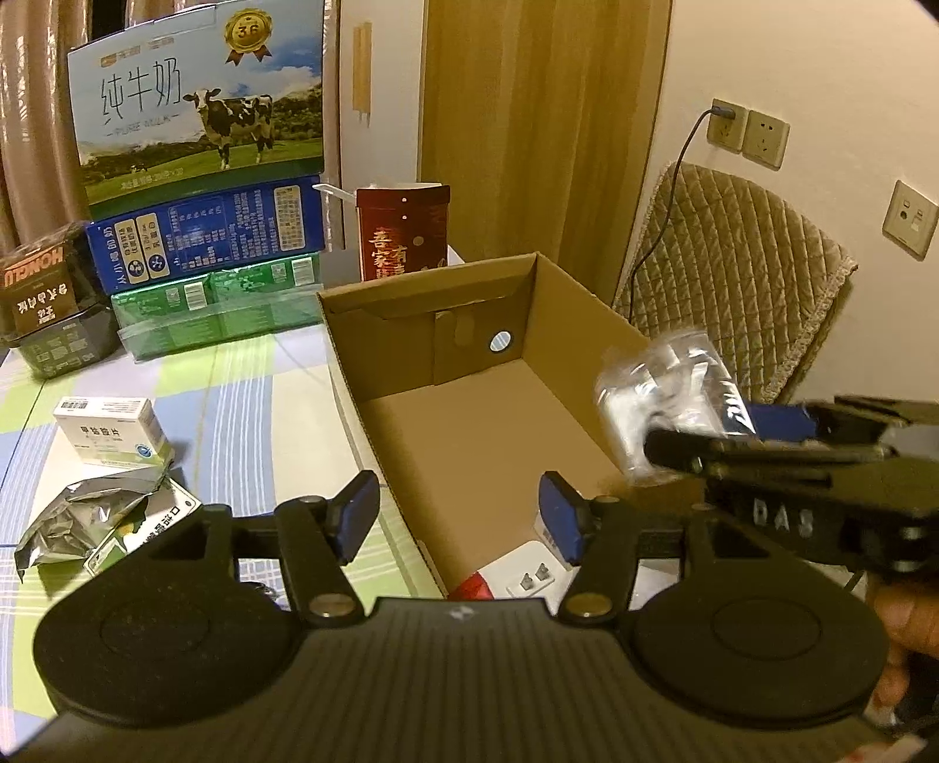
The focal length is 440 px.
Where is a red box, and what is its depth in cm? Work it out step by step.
Location: (402, 232)
Endpoints: (359, 234), (447, 227)
Apparent size = sqrt((447 - 359)**2 + (234 - 227)**2) = 88 px
Real size ~ 9.6 cm
Depth = focal length * real size / apparent size = 440 * 9.6 / 88 = 48.0 cm
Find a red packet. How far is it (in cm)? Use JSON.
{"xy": [473, 587], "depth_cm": 25.5}
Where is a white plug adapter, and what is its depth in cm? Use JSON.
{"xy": [529, 573], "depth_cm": 26.4}
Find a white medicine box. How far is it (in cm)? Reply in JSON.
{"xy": [112, 432], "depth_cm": 29.1}
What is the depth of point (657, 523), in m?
0.089
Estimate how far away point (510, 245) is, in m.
0.788
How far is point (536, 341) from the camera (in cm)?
44.6
